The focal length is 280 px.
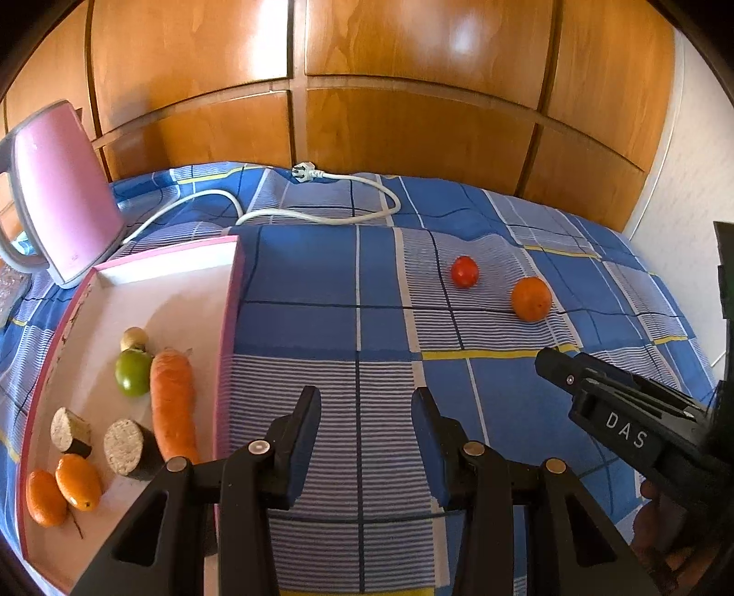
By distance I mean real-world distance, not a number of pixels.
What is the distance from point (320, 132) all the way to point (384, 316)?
31.1 centimetres

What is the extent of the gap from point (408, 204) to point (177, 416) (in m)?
0.335

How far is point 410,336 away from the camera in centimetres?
20.8

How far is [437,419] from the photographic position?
0.091 metres

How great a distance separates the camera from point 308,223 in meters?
0.265

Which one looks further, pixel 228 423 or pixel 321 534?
pixel 228 423

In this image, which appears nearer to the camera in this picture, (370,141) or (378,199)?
(378,199)

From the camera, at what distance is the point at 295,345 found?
0.639 ft

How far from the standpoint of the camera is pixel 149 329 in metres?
0.185

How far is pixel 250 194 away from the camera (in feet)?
1.085

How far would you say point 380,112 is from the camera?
12.84 inches

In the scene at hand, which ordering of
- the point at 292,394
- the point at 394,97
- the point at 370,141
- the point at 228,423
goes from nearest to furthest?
the point at 228,423 < the point at 292,394 < the point at 394,97 < the point at 370,141

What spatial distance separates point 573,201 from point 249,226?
0.585 m

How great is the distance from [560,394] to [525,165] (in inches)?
16.07

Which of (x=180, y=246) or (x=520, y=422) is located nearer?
(x=520, y=422)

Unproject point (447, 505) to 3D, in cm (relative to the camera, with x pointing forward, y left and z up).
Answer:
(6.3, -2.3, -5.1)

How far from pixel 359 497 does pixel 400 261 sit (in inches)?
7.93

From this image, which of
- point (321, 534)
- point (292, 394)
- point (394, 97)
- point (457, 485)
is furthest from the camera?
point (394, 97)

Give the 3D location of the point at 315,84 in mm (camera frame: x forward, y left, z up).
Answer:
(289, 68, 330)

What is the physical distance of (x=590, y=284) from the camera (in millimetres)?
271

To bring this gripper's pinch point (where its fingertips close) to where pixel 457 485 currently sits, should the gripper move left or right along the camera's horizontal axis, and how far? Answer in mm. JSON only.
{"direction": "right", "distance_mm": 26}

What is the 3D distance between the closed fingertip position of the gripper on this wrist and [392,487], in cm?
5.9

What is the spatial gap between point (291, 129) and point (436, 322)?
350 mm

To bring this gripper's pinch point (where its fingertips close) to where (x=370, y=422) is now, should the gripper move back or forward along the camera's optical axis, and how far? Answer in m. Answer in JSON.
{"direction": "forward", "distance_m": 0.031}

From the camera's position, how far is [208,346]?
181 millimetres

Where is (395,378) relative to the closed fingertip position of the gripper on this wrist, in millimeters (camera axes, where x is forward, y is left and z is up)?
(54, -21, -4)

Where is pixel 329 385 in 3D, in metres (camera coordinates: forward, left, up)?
(0.176, 0.022, -0.042)
